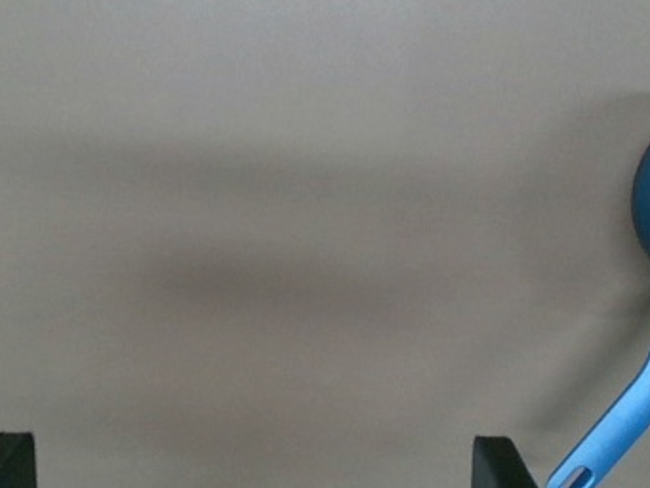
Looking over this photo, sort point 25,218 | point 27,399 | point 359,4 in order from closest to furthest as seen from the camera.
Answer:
point 359,4
point 25,218
point 27,399

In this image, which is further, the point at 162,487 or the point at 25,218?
the point at 162,487

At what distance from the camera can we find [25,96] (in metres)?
0.535

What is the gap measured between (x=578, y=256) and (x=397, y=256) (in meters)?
0.143

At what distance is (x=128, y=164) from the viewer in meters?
0.554

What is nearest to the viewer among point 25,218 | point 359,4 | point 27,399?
point 359,4

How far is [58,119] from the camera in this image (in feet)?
1.776

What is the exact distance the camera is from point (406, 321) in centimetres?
60.1

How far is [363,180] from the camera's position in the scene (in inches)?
22.27

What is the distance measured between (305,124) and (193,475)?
0.310 m

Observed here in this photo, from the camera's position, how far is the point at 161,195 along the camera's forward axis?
22.14 inches

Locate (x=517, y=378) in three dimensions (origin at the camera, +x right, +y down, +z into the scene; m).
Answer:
(0.157, 0.108, 0.620)

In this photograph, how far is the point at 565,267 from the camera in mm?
594

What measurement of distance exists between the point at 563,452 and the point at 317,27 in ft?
1.332

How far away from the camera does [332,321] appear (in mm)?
598

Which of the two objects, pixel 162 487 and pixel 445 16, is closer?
pixel 445 16

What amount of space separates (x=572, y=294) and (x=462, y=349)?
9.8cm

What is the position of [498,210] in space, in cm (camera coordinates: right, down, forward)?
(13.4, -2.7, 57.7)

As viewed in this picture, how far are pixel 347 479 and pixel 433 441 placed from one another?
7.9 centimetres

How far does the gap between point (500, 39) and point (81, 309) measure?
0.385 m

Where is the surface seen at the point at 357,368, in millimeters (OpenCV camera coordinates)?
(26, 100, 612)

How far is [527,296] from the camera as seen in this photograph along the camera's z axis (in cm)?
59.9
